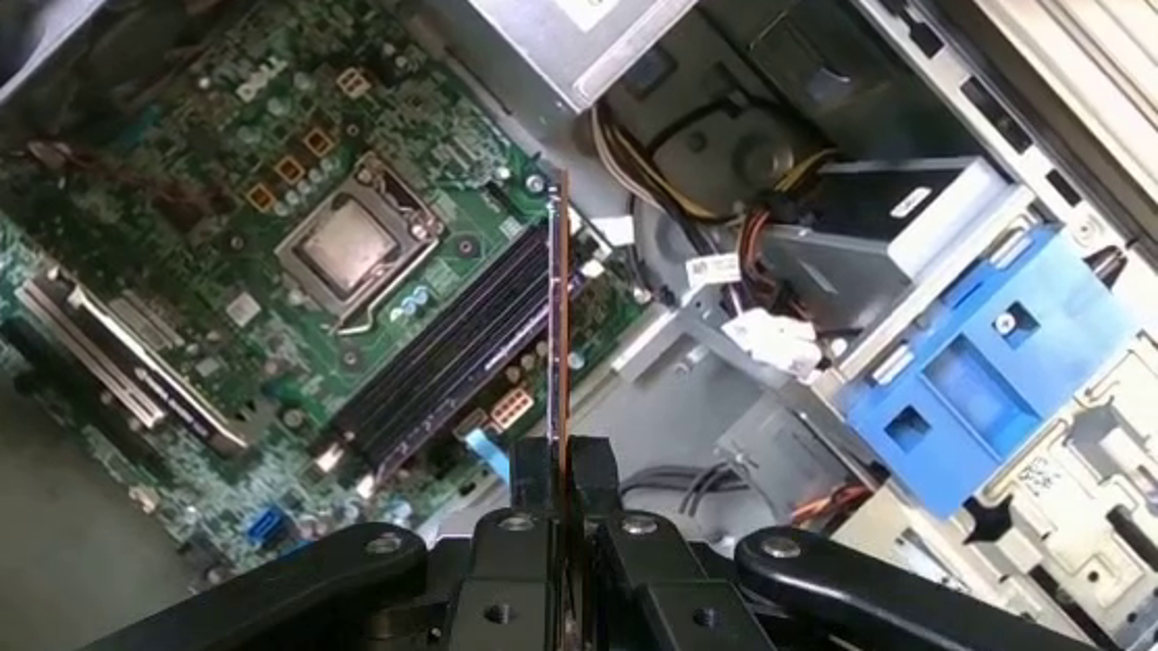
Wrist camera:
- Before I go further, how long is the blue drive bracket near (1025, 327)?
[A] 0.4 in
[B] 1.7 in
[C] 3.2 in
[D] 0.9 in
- C
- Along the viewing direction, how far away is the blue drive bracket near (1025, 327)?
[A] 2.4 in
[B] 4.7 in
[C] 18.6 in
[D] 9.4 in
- D
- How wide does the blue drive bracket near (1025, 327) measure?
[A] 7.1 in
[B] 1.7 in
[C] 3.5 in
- B
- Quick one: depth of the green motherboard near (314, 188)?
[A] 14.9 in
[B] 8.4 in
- A
